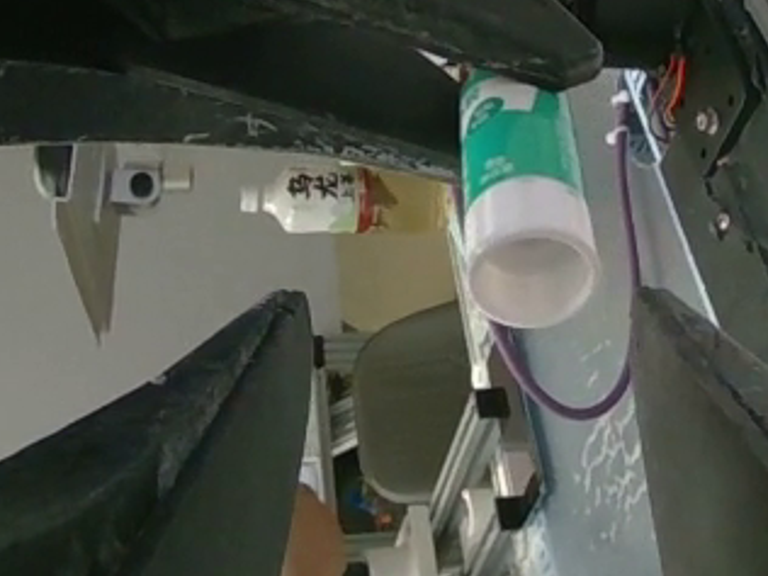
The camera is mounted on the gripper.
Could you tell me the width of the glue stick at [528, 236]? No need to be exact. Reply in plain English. My estimate is 2 cm.
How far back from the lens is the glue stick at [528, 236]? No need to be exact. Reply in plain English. Somewhere near 15 cm.
